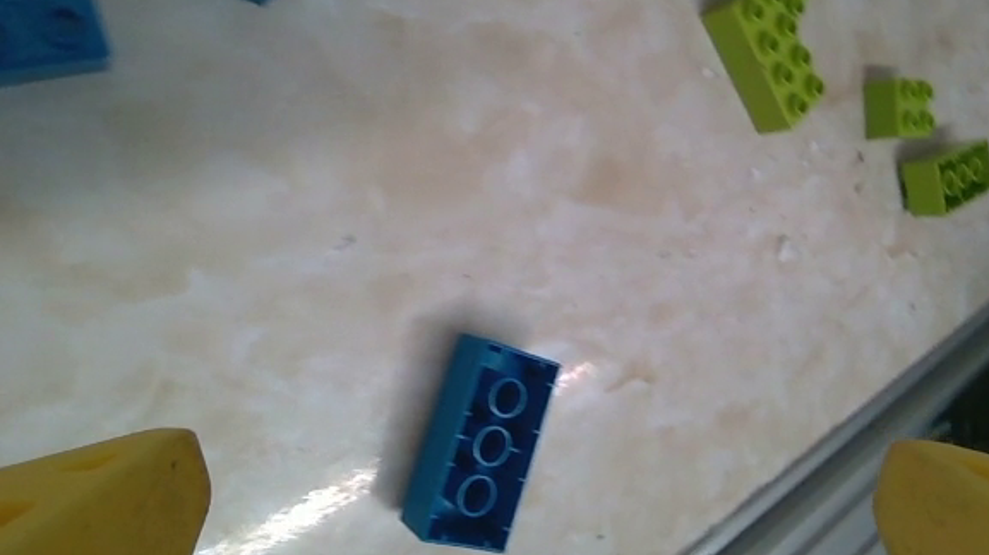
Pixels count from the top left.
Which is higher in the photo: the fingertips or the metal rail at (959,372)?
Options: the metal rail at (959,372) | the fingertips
the metal rail at (959,372)
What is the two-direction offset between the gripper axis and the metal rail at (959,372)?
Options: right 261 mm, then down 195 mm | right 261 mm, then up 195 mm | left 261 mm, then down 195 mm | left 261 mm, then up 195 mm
right 261 mm, then down 195 mm
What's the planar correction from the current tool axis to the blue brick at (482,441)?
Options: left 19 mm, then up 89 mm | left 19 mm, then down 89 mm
left 19 mm, then down 89 mm
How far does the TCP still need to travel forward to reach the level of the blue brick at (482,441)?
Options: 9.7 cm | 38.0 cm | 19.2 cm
9.7 cm
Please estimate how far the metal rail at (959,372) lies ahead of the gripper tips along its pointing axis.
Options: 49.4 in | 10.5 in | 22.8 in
10.5 in
